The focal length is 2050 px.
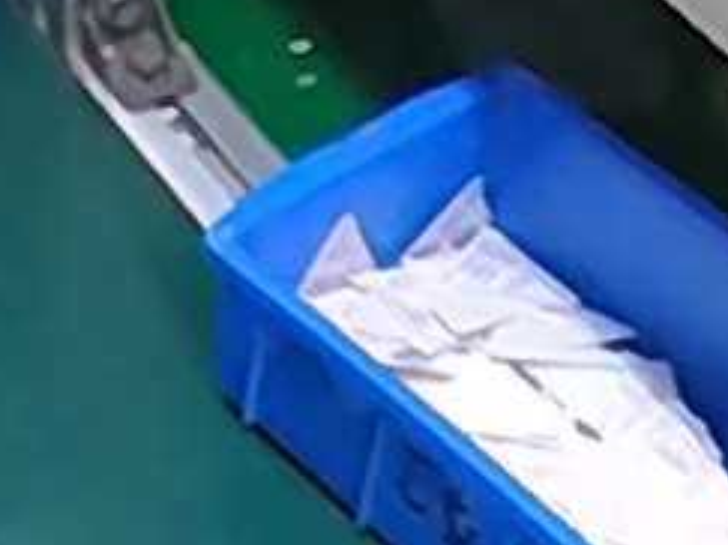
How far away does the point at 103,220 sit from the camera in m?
0.68

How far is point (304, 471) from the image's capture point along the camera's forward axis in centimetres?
59.2

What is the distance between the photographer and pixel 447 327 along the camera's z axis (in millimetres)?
620

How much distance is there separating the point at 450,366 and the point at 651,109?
0.515 ft

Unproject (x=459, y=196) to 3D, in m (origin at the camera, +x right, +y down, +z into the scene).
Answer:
(0.031, -0.024, 0.656)

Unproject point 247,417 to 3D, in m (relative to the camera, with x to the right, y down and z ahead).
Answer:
(-0.034, 0.042, 0.598)

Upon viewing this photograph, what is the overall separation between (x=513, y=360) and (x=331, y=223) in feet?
0.23

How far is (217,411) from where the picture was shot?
60.6 centimetres

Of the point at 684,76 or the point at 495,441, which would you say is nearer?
the point at 495,441

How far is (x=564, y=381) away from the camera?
0.61 metres

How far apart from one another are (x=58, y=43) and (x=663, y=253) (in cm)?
22.1

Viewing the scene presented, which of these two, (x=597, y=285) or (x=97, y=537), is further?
(x=597, y=285)

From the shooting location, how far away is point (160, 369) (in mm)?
621

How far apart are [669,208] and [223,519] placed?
181 mm

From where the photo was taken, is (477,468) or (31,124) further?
(31,124)

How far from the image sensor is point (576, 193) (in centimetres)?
66.5

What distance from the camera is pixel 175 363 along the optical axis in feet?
2.04

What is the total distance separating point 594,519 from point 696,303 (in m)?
0.11

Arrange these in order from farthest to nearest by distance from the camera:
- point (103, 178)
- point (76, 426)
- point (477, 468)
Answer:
point (103, 178)
point (76, 426)
point (477, 468)

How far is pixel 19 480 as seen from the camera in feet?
1.93

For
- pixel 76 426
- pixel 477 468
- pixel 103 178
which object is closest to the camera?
pixel 477 468

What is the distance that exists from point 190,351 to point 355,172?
7.7 cm

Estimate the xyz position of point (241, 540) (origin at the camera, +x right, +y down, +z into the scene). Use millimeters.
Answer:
(-35, 76, 580)
